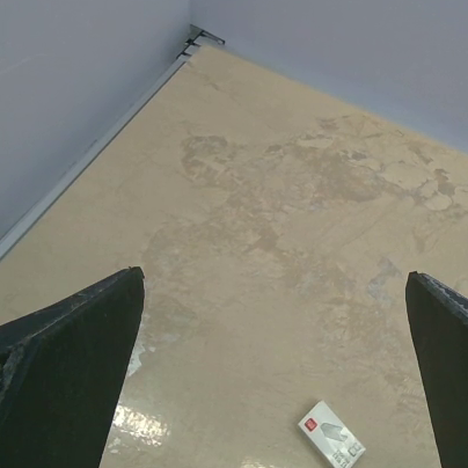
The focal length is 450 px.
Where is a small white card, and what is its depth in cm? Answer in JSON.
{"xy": [331, 437], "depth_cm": 37.3}
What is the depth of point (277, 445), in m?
0.375
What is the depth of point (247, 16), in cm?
65.6
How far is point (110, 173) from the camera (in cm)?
49.7
